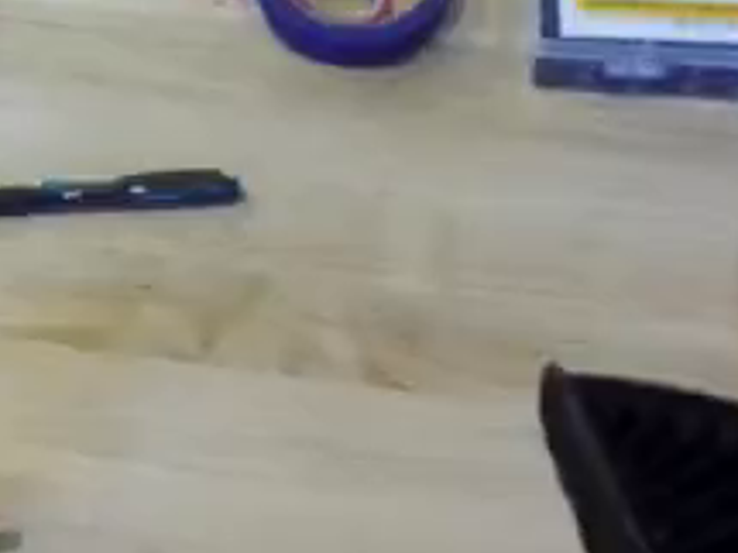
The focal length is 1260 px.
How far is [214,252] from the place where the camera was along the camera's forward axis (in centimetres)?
54.7

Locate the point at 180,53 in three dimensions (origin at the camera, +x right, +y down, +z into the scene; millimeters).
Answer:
(-91, -108, 599)

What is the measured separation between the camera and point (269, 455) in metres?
0.50

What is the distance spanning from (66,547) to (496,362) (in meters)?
0.19

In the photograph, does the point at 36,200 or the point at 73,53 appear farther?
the point at 73,53

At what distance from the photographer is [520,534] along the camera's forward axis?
1.613 ft

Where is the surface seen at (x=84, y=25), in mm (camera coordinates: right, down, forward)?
(-140, -123, 605)

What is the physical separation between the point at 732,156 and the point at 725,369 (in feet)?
0.35

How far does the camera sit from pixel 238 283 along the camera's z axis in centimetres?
54.0

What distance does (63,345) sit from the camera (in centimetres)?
52.1

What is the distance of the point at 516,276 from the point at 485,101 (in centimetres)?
9.3

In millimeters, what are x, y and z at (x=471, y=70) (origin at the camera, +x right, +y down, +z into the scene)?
(47, -97, 599)

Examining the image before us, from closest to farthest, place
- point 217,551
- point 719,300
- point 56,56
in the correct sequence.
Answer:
1. point 217,551
2. point 719,300
3. point 56,56

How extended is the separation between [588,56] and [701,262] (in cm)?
10.3

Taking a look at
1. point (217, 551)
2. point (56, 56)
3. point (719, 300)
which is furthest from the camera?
point (56, 56)

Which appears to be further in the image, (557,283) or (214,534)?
(557,283)

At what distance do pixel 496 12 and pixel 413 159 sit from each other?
0.315ft

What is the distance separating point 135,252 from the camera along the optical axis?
54.5 cm

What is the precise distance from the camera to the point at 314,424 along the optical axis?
0.51 meters

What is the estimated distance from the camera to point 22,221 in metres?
0.55

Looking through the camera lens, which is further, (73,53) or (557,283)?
(73,53)

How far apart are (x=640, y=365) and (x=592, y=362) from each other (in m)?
0.02

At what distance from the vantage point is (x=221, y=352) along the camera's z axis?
52.4 cm
